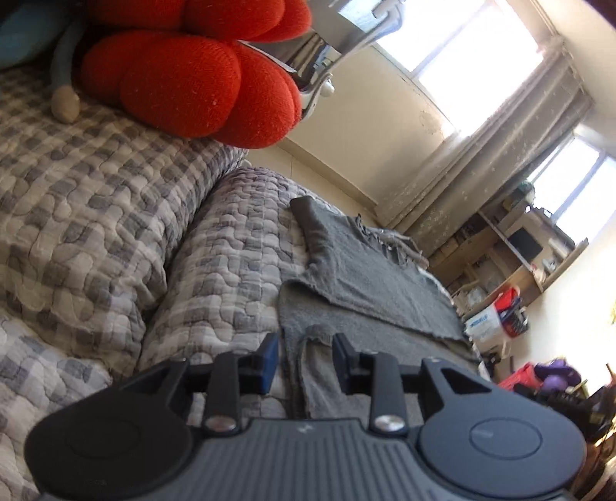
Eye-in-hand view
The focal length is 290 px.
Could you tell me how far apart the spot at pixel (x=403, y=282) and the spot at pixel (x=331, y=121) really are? The spot at pixel (x=403, y=282) and the spot at pixel (x=331, y=121) sit about 1.92 m from each other.
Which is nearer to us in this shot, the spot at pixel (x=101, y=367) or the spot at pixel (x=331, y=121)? Weighing the spot at pixel (x=101, y=367) against the spot at pixel (x=331, y=121) for camera distance, the nearer is the spot at pixel (x=101, y=367).
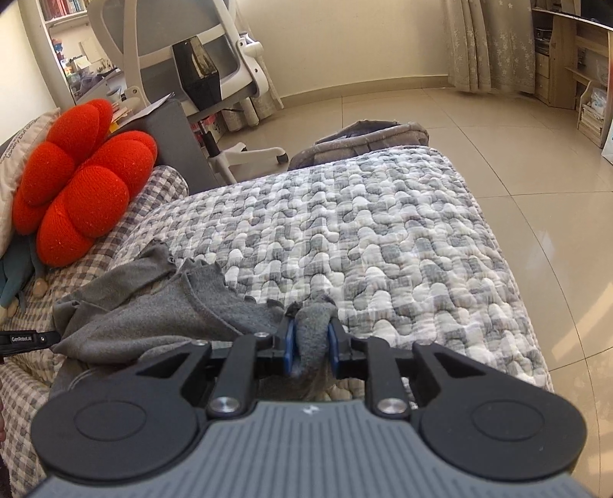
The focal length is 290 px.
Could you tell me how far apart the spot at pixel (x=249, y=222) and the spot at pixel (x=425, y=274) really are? The spot at pixel (x=249, y=222) and the spot at pixel (x=425, y=274) sit about 0.21 m from each other.
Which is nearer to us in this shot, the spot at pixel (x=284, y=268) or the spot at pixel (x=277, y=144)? Weighing the spot at pixel (x=284, y=268) against the spot at pixel (x=277, y=144) for camera distance, the nearer is the spot at pixel (x=284, y=268).
